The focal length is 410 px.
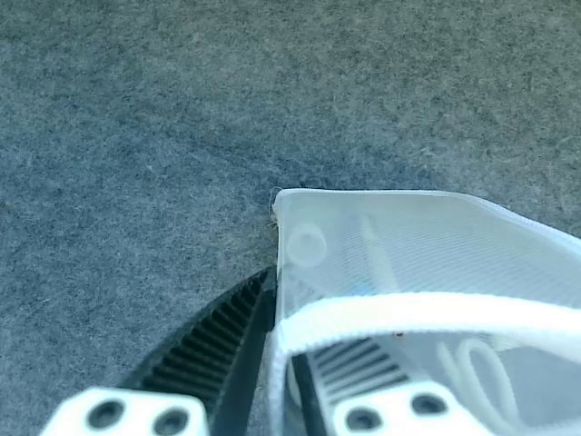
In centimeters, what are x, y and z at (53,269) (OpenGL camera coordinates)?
(-16.0, -3.2, -27.4)

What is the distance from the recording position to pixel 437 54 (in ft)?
1.034

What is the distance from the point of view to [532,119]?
303 mm

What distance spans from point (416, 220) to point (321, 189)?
2.72 inches

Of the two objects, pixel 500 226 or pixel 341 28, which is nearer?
pixel 500 226

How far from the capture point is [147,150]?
0.968 feet

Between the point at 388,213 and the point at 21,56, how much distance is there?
29.8cm

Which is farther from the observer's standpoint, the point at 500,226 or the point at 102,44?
the point at 102,44

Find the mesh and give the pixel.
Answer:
[381, 259]

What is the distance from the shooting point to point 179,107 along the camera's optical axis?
0.303m

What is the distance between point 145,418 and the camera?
0.072 m

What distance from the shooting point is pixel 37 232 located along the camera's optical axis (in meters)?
0.280

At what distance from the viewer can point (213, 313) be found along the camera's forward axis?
0.365 ft

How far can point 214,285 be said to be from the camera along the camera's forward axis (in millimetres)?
273

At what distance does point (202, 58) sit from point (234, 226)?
5.29 inches

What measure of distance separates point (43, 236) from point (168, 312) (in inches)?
3.99

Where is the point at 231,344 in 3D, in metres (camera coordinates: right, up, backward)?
(-0.015, -0.030, -0.100)
